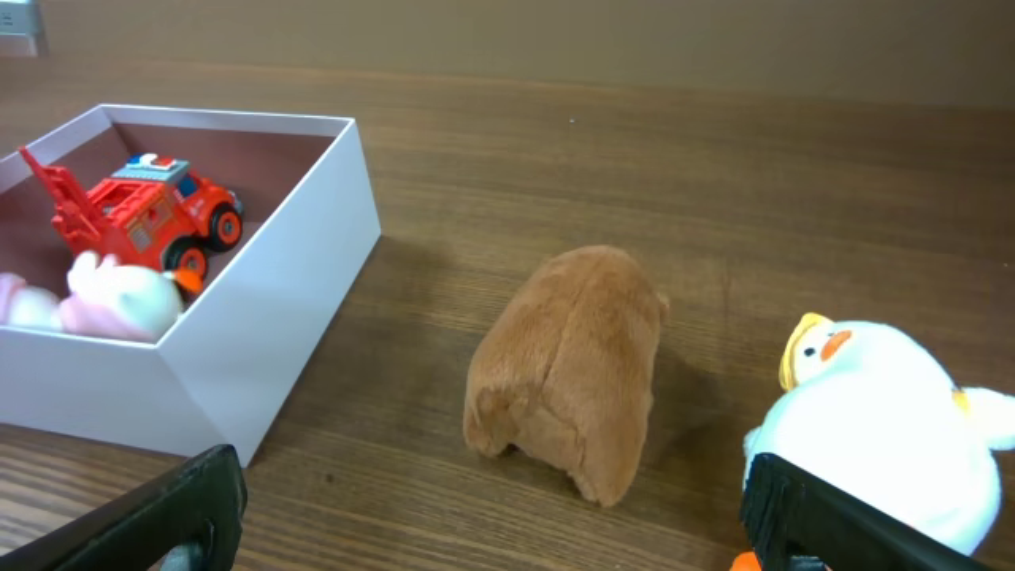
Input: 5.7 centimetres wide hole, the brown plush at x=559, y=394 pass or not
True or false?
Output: False.
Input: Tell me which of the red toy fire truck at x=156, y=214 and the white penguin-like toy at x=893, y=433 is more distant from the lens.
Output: red toy fire truck
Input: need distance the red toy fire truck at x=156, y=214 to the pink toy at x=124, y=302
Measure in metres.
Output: 0.065
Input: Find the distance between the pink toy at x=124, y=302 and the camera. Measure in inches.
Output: 10.7
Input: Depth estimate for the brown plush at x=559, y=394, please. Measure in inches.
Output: 7.7
